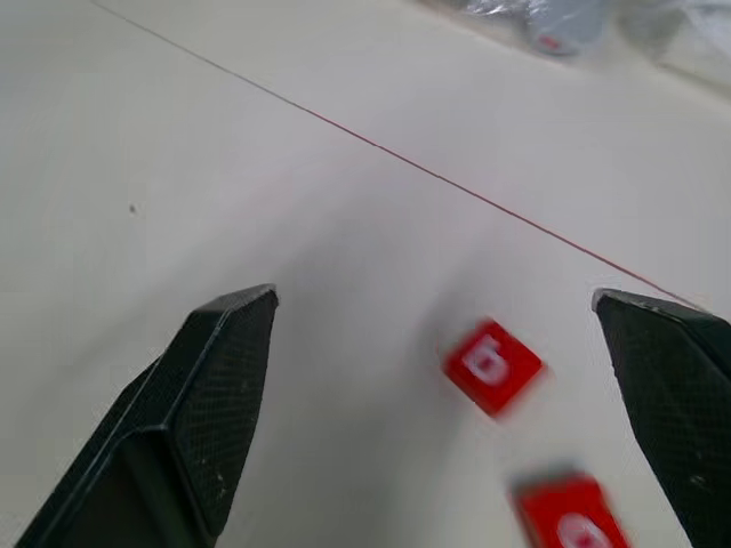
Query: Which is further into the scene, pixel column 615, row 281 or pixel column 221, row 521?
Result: pixel column 615, row 281
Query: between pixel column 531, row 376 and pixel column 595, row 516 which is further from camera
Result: pixel column 531, row 376
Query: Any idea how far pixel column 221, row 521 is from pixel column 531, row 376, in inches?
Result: approximately 5.7 inches
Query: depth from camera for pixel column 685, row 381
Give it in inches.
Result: approximately 2.8 inches
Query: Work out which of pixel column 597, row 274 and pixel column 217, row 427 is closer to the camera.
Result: pixel column 217, row 427
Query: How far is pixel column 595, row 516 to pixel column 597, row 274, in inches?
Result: approximately 5.1 inches
